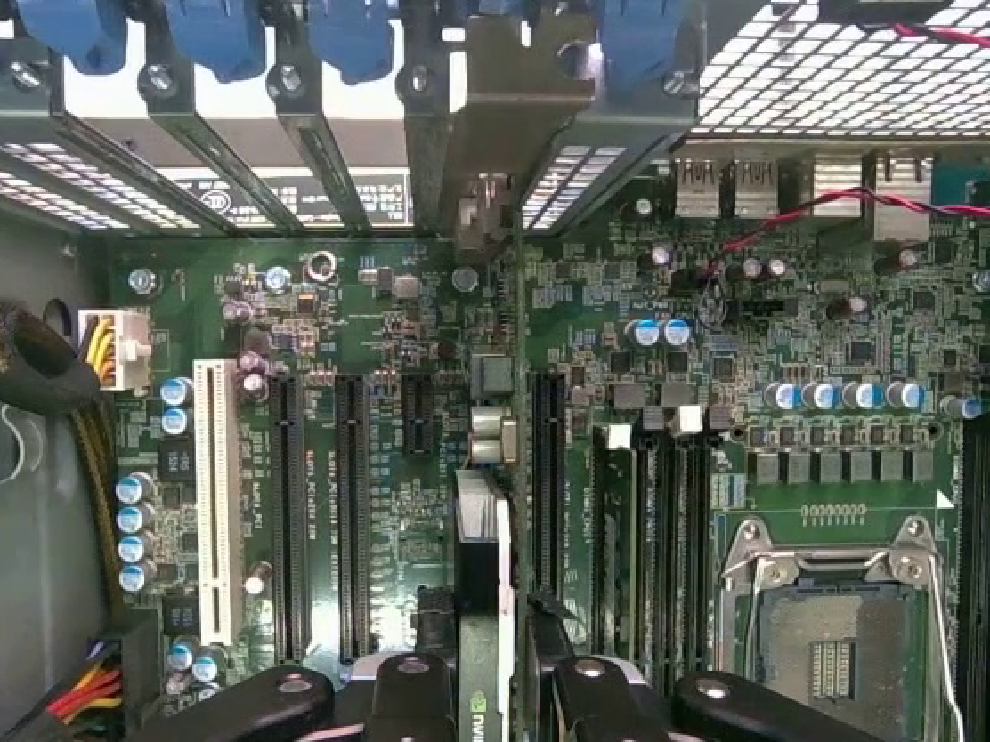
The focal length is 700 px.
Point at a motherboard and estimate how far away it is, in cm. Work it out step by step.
Pixel: (729, 447)
Edge pixels: (119, 521), (984, 488)
Span in pixels = sqrt((984 - 119)^2 + (521 - 488)^2) = 866 px
Physical span: about 27.7 cm
Depth = focal length * physical span / span in pixels = 700 * 27.7 / 866 = 22.4 cm
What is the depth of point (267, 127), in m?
0.121
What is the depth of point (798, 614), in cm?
22.8
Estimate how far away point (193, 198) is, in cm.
17.1
